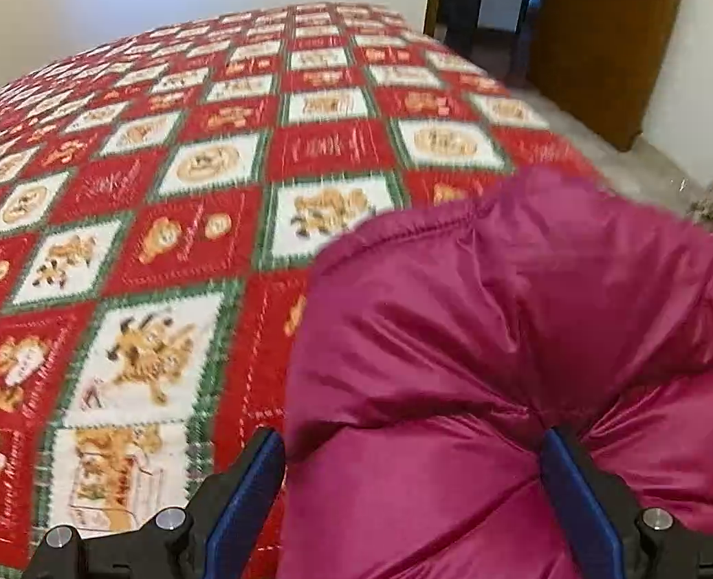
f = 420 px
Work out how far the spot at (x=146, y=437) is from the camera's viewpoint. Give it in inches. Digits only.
6.0

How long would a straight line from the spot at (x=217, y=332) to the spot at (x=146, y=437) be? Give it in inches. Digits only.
2.4

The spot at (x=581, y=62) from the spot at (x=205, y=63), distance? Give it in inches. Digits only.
90.0

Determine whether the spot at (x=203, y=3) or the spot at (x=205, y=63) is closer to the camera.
spot at (x=205, y=63)

